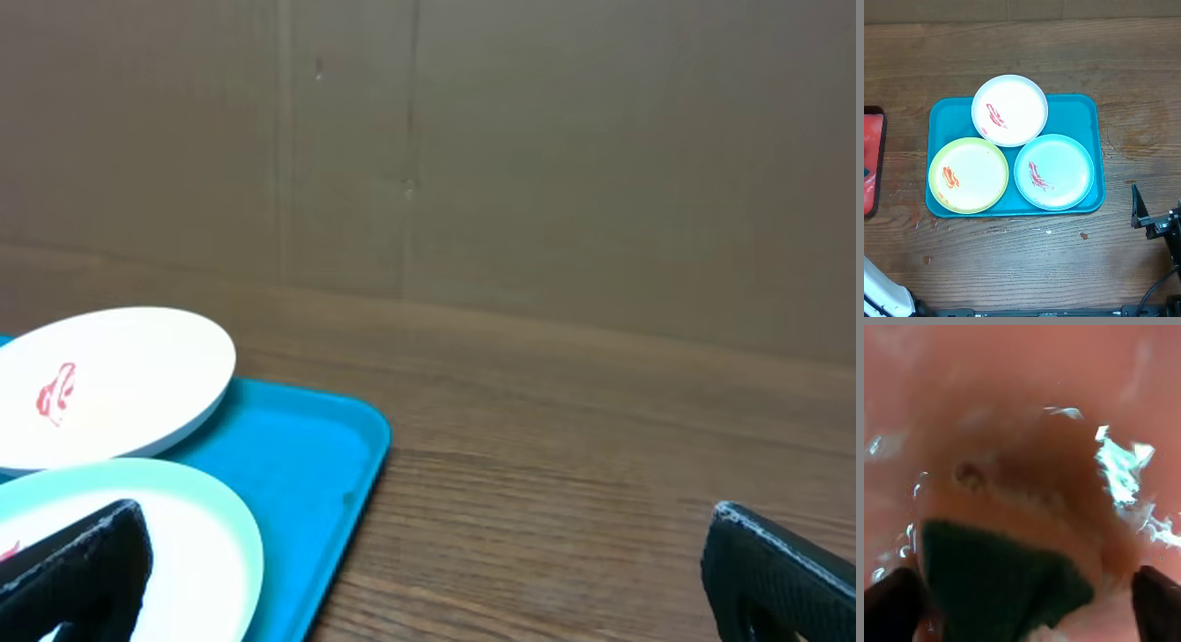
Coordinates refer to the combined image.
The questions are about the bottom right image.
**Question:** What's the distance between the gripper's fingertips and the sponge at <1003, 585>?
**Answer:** roughly 0.6in

